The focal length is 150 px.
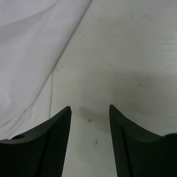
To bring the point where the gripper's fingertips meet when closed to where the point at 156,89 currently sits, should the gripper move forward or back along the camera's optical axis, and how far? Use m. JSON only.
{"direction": "back", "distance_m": 0.019}

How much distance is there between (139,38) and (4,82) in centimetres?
22.9

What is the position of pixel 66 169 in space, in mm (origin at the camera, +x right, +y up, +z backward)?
(-30, -111, -199)

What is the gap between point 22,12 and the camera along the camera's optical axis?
0.210 m

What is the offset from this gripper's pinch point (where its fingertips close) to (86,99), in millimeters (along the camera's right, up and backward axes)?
(-3, 8, -20)

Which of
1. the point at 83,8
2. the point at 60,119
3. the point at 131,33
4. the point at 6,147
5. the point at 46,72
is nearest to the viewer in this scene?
the point at 6,147

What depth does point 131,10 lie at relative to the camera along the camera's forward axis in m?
0.133

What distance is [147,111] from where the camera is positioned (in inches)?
5.35

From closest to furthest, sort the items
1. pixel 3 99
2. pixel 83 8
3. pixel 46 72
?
pixel 83 8, pixel 46 72, pixel 3 99

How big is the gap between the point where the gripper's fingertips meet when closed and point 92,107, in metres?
0.018

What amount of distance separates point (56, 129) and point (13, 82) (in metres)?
0.178

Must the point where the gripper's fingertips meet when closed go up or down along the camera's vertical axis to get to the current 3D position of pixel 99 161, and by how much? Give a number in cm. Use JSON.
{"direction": "down", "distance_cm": 6.6}

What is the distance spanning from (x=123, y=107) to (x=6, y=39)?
0.700 ft

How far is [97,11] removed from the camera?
5.93 inches

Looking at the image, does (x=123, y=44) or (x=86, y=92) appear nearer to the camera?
(x=123, y=44)

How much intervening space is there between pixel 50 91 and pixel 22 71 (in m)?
0.061

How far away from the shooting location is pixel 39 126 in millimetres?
97

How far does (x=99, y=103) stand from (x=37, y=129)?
0.084 meters

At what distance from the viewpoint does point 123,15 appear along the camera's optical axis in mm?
137

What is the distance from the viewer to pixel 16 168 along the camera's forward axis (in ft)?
0.182

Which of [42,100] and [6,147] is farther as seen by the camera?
[42,100]

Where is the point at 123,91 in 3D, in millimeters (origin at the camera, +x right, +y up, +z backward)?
(36, -3, -146)

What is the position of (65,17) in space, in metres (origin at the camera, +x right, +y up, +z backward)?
(-0.027, 0.084, -0.172)

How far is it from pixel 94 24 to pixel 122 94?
0.260 ft

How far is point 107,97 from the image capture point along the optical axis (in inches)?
6.13

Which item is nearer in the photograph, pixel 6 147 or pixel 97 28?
pixel 6 147

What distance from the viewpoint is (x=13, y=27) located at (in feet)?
0.731
